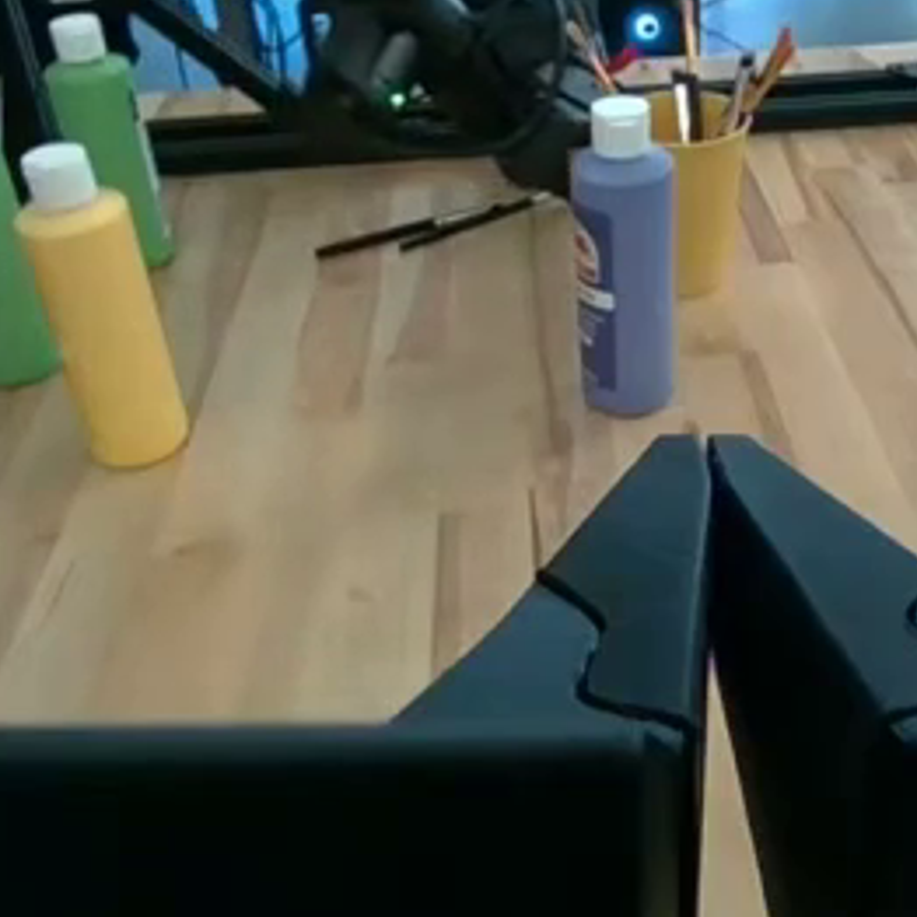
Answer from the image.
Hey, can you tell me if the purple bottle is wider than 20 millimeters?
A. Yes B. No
A
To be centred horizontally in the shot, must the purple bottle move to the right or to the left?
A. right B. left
B
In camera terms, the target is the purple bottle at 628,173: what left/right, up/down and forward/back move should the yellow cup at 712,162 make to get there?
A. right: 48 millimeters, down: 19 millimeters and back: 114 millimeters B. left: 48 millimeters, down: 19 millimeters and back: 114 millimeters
B
